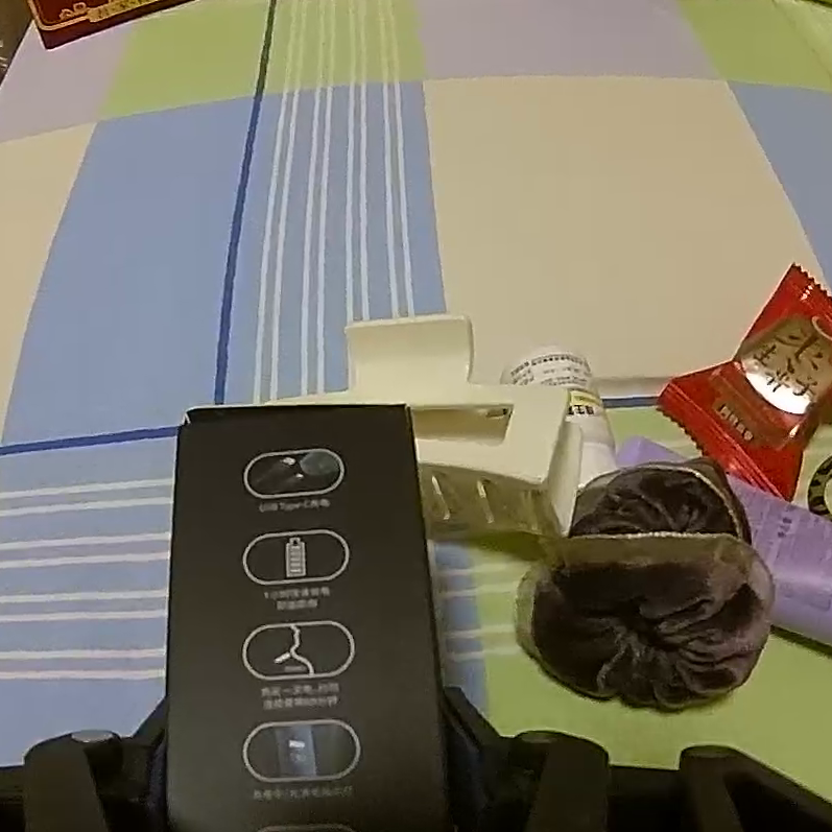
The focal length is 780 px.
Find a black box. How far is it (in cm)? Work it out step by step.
Pixel: (306, 718)
Endpoints: (167, 660), (437, 660)
Size in the image = 437 − 167 = 270 px
Physical size ≈ 3.9 cm
Distance = focal length × physical size ÷ size in the image = 780 × 3.9 ÷ 270 = 11.3 cm
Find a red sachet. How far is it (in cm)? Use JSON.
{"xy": [752, 407], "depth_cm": 19.4}
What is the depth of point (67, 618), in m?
0.210
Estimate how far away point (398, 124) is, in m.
0.280
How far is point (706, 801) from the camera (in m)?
0.079
